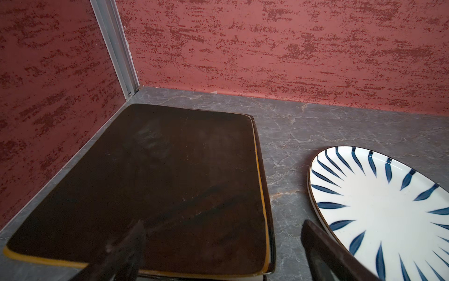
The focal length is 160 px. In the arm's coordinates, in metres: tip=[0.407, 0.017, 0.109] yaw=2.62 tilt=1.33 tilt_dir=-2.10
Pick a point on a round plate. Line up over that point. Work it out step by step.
Round plate: at (381, 207)
Spot straight below the gripper: (218, 256)
Gap right in the picture ≈ 0.222 m
Gap up in the picture ≈ 0.067 m
Picture right, in the arm's axes = (cos(yaw), sin(yaw)) = (cos(2.62), sin(2.62)) = (-0.867, 0.498)
Picture up, in the arm's axes = (-sin(yaw), cos(yaw)) = (-0.498, -0.867)
Move = gap right × picture right + gap up × picture up = 0.222 × (-0.867, 0.498) + 0.067 × (-0.498, -0.867) = (-0.226, 0.052) m
Target = tip + move = (0.407, 0.017) + (-0.226, 0.052) = (0.181, 0.069) m
Length of the move = √((-0.226)² + 0.052²) = 0.232 m
Lined up before the move (within 0.02 m)? 0.232 ≥ 0.02, so no
